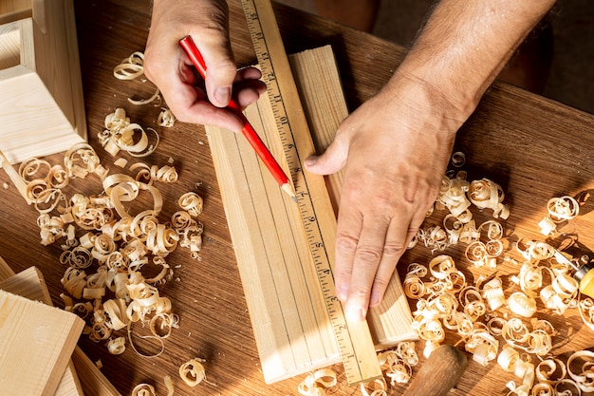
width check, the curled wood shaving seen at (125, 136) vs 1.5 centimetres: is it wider yes
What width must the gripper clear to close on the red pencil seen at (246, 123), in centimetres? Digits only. 0.8
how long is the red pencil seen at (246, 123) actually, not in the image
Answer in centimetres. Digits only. 16.6
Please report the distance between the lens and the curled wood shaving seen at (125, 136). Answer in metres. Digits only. 0.794
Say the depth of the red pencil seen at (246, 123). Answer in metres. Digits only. 0.736
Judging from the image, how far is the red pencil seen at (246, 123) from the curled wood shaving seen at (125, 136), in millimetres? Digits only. 128
